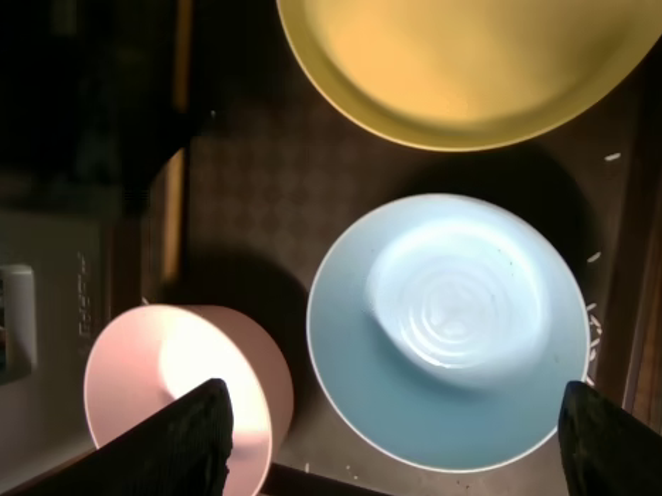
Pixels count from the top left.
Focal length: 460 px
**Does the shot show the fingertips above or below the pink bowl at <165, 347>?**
In the shot, the fingertips are below the pink bowl at <165, 347>.

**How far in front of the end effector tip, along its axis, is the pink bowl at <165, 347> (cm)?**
16.4 cm.

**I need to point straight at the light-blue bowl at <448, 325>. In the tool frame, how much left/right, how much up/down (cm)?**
The gripper should go 3.0 cm right and 6.2 cm down.

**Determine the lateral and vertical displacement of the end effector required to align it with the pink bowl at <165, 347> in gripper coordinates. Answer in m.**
The in-plane displacement from the gripper axis to the pink bowl at <165, 347> amounts to 0.142 m left and 0.103 m down.

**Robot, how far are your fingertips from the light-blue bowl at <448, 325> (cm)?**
I estimate 14.7 cm.

